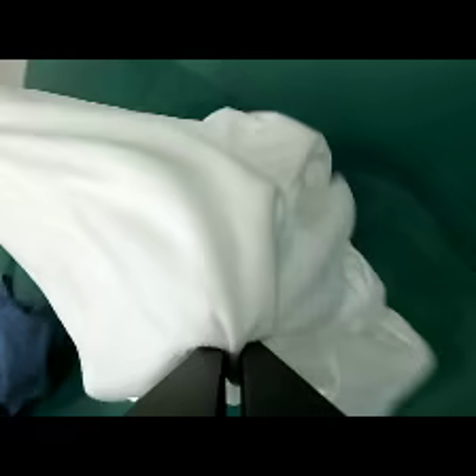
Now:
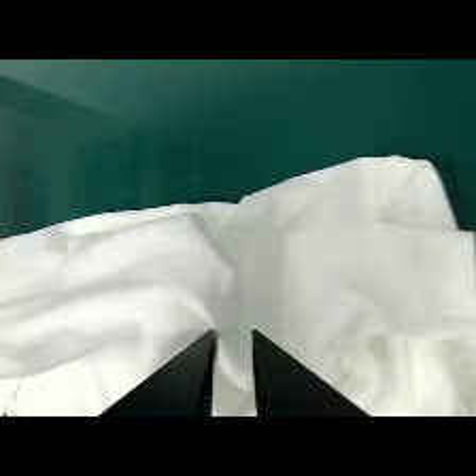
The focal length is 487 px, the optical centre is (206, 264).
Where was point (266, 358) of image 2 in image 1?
on the gripper
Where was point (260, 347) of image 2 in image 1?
on the gripper
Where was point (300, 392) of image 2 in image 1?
on the gripper
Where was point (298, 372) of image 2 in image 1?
on the gripper
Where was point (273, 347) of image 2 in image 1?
on the gripper
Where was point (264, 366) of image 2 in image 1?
on the gripper
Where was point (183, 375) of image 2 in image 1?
on the gripper
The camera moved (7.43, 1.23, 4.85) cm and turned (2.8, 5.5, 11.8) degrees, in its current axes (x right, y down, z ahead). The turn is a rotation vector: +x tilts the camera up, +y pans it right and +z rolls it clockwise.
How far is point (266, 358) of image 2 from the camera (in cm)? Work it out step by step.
Same point in image 1: it moves with the camera, so can't triangulate
Depth by eye: about 16.6 cm
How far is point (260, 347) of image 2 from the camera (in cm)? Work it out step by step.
Same point in image 1: it moves with the camera, so can't triangulate
Depth by eye: about 17.5 cm
